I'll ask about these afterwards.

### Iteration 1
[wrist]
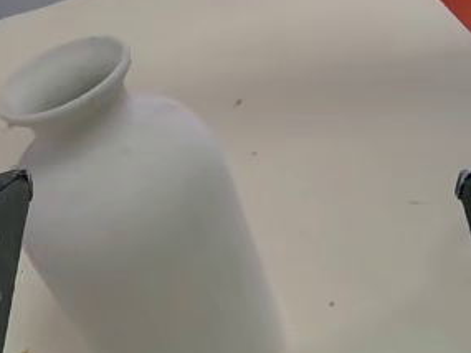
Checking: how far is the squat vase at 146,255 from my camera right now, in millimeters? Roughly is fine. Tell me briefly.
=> Its depth is about 199 millimetres.

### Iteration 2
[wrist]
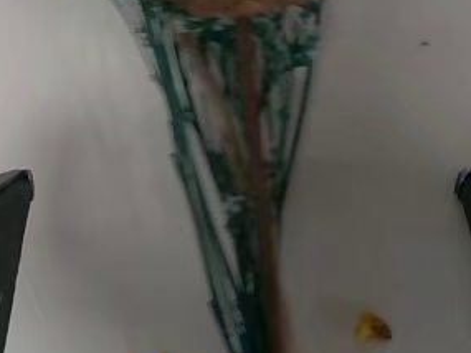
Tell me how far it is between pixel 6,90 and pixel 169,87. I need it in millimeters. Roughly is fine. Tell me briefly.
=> roughly 34 millimetres
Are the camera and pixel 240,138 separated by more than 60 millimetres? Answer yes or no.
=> Yes.
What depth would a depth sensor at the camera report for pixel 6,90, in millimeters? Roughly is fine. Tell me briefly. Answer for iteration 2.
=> Approximately 123 millimetres.
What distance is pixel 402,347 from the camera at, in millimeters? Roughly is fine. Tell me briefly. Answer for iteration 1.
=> The camera is 256 millimetres from pixel 402,347.
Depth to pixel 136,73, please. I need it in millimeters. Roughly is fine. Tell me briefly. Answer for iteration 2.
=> The depth is 121 millimetres.
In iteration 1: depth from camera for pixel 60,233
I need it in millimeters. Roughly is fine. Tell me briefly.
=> 197 millimetres, roughly.
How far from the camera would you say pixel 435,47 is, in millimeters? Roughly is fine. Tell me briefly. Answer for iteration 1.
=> That's 401 millimetres.
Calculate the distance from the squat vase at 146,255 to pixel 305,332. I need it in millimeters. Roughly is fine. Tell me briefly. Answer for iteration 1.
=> It comes to 100 millimetres.
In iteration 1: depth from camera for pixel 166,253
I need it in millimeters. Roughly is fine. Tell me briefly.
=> It's about 203 millimetres away.
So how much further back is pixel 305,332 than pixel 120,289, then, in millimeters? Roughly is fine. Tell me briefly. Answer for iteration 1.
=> I'd say 70 millimetres.
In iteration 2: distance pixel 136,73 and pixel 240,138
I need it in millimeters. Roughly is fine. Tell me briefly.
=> Estimated: 25 millimetres.
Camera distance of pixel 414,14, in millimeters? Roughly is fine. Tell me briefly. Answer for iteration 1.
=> 439 millimetres from the camera.
